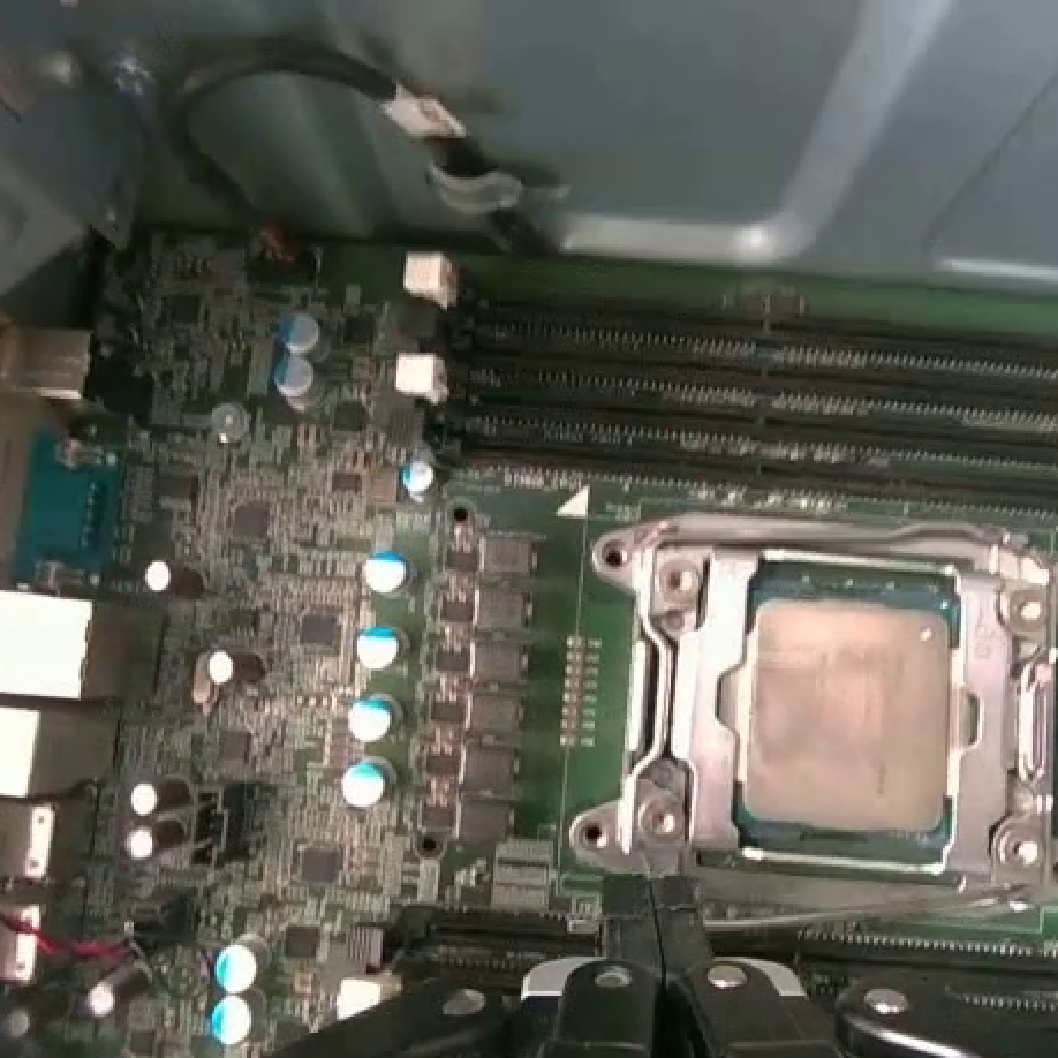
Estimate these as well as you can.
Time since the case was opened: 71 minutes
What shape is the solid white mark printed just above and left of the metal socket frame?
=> A triangle
Estimate the small square cpu @ (x=847, y=708)'s real width, not how big it looks in the image. In centimeters, please. Format: JSON
=> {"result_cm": 3.9}
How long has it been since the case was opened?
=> 71 minutes
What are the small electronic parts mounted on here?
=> A green circuit board
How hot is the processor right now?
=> Can't tell from the photo
How far away from the viewer does the object @ (x=669, y=605) sit? In centimeters, please. Format: JSON
=> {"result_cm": 18.0}
